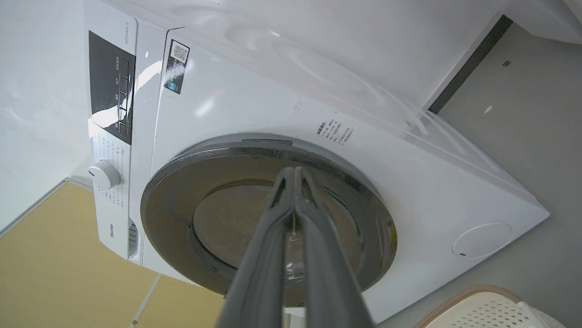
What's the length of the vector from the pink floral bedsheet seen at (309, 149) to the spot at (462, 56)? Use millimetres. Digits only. No pink floral bedsheet in this image.
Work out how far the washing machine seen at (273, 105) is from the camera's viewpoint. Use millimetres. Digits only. 309
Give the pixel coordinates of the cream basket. (490, 309)
